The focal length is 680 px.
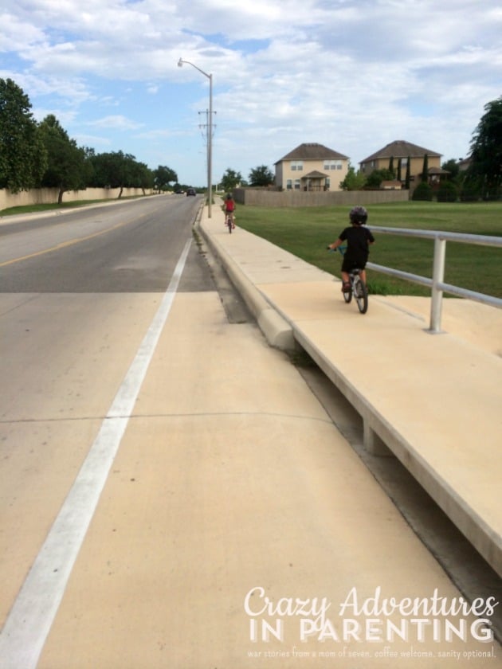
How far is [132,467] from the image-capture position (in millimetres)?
4477

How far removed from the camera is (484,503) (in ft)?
11.0

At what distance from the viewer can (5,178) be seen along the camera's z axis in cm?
5341

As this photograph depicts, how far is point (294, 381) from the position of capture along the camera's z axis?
21.8ft

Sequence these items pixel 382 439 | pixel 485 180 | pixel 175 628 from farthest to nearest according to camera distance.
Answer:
pixel 485 180 → pixel 382 439 → pixel 175 628

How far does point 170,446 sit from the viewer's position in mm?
4844

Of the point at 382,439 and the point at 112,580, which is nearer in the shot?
the point at 112,580

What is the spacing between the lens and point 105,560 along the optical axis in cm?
337

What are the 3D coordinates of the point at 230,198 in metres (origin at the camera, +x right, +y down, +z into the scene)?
(-0.79, -5.27, 26.28)

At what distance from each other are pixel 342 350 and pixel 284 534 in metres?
3.27

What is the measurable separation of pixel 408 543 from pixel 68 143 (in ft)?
237

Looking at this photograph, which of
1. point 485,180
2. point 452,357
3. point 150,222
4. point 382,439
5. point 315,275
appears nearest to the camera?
point 382,439

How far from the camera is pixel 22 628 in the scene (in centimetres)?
287

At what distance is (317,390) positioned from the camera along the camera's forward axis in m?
6.41

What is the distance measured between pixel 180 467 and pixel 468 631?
2167 millimetres

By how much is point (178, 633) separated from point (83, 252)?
60.1ft

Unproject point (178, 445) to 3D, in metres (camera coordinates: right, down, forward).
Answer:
(-0.52, 0.80, 4.86)

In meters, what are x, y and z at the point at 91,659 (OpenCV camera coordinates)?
(-0.63, 1.29, 2.69)

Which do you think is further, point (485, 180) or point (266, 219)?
point (266, 219)

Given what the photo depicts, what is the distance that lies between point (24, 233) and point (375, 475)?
27266 mm

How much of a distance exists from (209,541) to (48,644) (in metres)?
0.99

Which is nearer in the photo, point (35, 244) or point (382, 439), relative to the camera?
point (382, 439)

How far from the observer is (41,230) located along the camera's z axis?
31.2 meters
